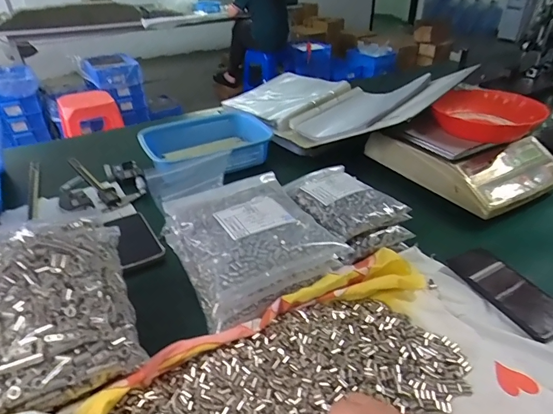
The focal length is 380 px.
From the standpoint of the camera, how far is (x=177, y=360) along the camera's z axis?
43.8cm

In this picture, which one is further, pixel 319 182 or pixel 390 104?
pixel 390 104

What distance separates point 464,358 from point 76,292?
449 mm

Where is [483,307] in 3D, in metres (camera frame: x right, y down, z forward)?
(0.288, 0.139, 0.534)

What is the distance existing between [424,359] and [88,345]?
0.37 m

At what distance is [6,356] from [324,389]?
0.31m

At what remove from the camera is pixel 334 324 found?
49.2 centimetres

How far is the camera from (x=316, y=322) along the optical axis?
0.50m

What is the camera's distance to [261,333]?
48.2 cm

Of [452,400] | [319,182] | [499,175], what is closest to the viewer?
[452,400]

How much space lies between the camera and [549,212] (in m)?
0.76

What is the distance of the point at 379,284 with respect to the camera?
0.54 metres

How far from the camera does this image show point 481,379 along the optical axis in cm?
44.2

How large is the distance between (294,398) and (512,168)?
1.945 feet

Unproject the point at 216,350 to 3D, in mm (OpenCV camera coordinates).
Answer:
(-72, 173, 461)

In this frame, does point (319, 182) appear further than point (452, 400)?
Yes

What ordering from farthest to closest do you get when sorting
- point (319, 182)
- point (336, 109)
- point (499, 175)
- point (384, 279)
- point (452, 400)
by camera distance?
point (336, 109), point (499, 175), point (319, 182), point (384, 279), point (452, 400)

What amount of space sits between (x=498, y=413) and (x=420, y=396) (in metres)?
0.08

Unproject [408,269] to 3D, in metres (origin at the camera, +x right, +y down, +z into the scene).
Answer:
(0.196, 0.093, 0.569)

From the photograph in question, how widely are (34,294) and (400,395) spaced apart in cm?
40.4

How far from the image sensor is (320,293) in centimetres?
52.1

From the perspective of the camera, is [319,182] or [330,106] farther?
[330,106]

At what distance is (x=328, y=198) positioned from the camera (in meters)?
0.59
